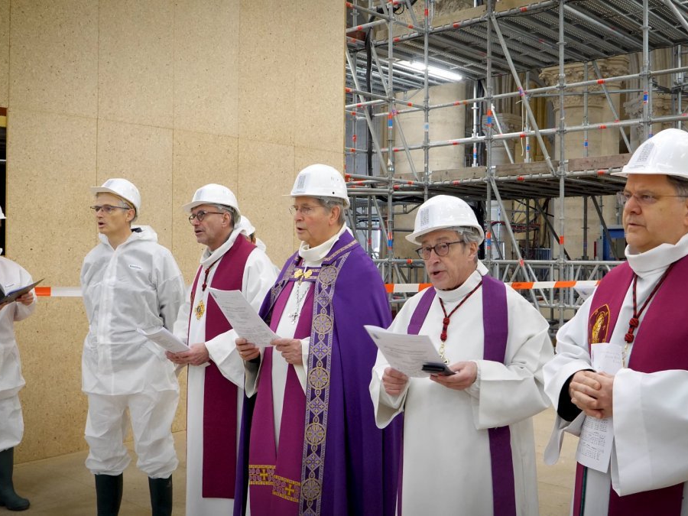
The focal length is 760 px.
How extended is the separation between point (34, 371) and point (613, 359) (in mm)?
5460

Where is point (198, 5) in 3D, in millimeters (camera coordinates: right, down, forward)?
(-1463, -2541, 7699)

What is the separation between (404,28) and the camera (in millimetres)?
13569

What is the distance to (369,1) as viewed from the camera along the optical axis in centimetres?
1290

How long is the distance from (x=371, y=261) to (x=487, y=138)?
27.4 ft

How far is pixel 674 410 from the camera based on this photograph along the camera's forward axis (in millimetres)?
2141

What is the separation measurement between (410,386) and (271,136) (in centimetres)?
553

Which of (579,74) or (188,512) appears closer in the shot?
(188,512)

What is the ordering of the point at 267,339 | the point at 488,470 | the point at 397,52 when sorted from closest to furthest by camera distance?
the point at 488,470 < the point at 267,339 < the point at 397,52

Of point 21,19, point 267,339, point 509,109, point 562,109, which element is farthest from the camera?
point 509,109

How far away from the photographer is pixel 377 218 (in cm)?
1778

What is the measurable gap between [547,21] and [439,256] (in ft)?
33.0

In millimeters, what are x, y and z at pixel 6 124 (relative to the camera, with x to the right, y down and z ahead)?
(-2770, -1100, 6376)

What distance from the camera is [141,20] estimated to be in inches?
288

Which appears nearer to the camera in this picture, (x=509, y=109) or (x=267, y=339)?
(x=267, y=339)

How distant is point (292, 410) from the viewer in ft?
12.4

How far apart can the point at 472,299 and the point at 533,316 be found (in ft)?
0.93

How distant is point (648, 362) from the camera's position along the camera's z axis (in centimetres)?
230

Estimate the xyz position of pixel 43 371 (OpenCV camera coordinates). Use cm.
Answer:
(-256, 97, 661)

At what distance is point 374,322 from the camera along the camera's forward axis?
3.90m

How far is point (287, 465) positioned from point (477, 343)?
3.93 feet

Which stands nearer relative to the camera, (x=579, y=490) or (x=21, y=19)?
(x=579, y=490)

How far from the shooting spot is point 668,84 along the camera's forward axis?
16.4 m
